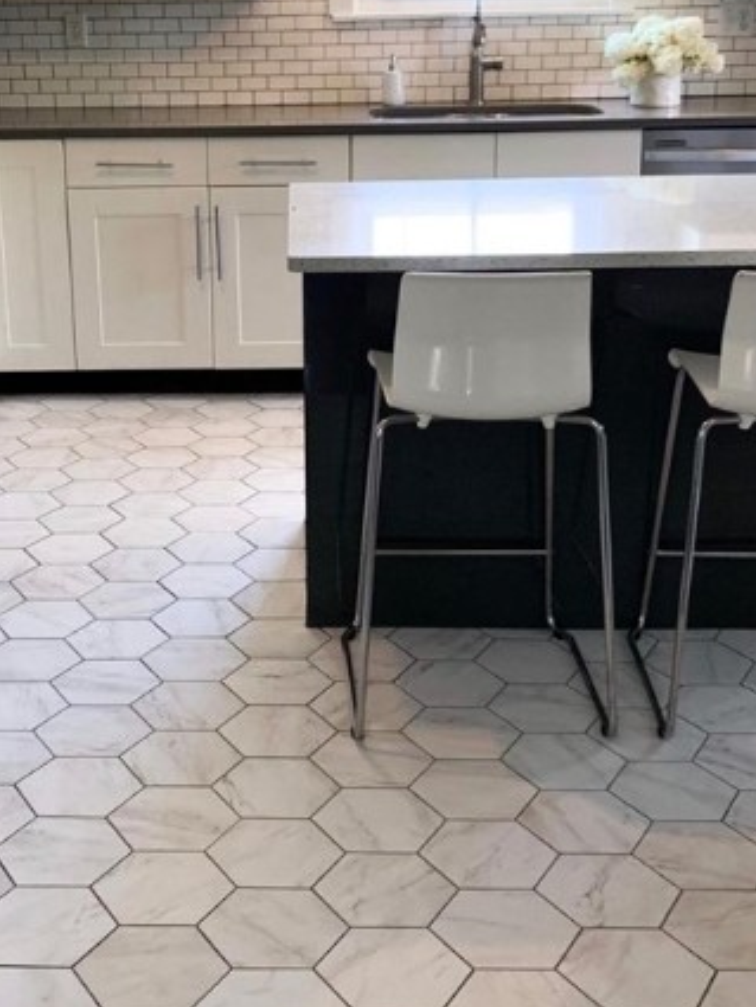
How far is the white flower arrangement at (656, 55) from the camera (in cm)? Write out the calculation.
Edges: (603, 58), (717, 44)
Real span ≈ 36.2 cm
Span in pixels = sqrt((717 - 603)^2 + (58 - 44)^2) = 115 px
Focal length ≈ 1400 px
Distance from the camera = focal length * real span / span in pixels = 1400 * 36.2 / 115 = 440.7 cm
